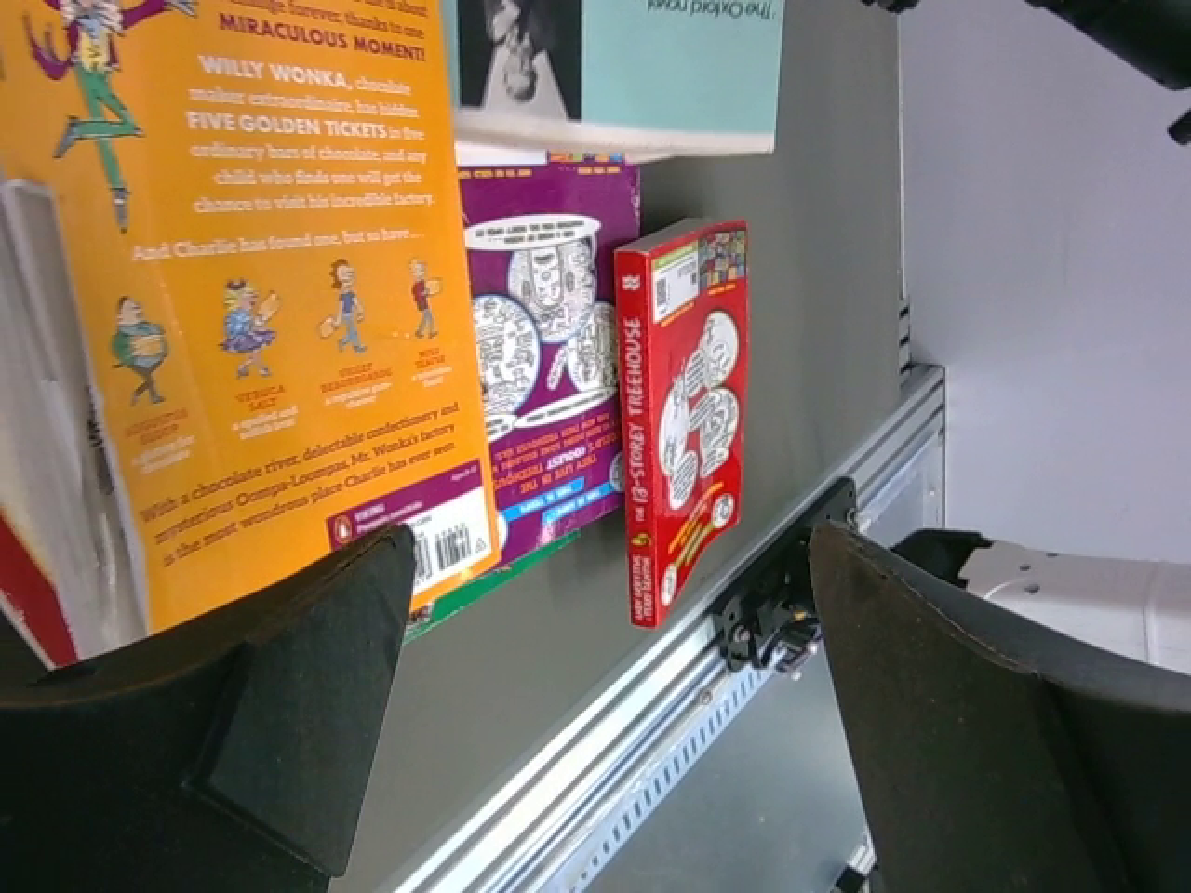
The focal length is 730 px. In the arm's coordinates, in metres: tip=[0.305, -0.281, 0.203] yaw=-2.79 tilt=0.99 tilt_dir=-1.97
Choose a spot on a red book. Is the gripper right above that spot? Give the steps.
Red book: pixel (683, 274)
Spot straight below the gripper: (376, 465)
Offset right in the picture ≈ 0.189 m
Offset up in the picture ≈ 0.060 m
Picture right, in the arm's axes = (cos(yaw), sin(yaw)) = (cos(-2.79), sin(-2.79)) = (-0.939, -0.344)
Picture up, in the arm's axes = (-sin(yaw), cos(yaw)) = (0.344, -0.939)
Move = offset right * picture right + offset up * picture up = 0.189 * (-0.939, -0.344) + 0.060 * (0.344, -0.939) = (-0.157, -0.121) m
New position = tip + move = (0.305, -0.281) + (-0.157, -0.121) = (0.148, -0.402) m
Length of the move = sqrt((-0.157)^2 + (-0.121)^2) = 0.198 m
Lined up (within 0.02 m)? 0.198 >= 0.02, so no
